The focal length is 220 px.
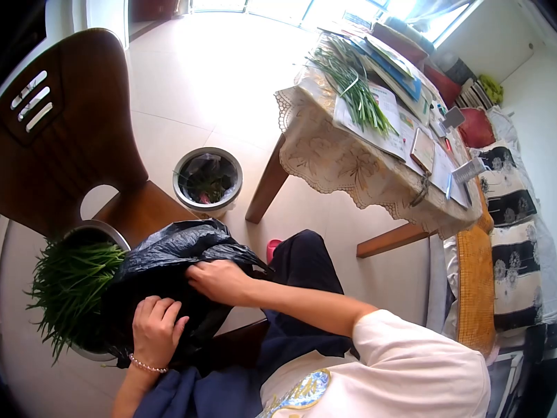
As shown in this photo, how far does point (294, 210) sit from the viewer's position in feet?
3.71

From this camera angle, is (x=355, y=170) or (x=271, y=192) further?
(x=271, y=192)

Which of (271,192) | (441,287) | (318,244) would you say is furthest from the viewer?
(441,287)

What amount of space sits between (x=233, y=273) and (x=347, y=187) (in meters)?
0.32

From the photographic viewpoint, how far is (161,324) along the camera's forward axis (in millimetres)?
238

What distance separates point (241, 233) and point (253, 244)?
0.273 feet

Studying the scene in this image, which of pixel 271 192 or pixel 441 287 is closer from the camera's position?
pixel 271 192

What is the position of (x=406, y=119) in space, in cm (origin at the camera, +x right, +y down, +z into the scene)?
(35.3, -25.8, 48.8)

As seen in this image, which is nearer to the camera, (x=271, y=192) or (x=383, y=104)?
(x=383, y=104)

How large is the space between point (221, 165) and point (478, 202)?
1027 mm

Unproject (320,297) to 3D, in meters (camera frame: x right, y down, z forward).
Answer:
(0.065, 0.137, 0.309)

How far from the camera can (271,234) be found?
1.03 meters

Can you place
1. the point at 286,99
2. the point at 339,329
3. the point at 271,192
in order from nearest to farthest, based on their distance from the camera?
the point at 339,329 → the point at 286,99 → the point at 271,192

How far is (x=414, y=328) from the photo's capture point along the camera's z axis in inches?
7.11

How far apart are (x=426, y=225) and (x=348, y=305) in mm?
351

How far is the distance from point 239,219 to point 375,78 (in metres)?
0.85

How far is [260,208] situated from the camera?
0.87 m

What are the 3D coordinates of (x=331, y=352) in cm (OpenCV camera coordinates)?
(10.7, 29.9, 36.6)

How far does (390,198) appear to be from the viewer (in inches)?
17.59

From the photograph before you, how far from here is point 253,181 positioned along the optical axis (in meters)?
1.17

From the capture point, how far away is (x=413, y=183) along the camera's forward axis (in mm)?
391

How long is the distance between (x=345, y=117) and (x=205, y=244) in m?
0.36

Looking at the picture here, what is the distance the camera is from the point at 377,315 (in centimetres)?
26.0
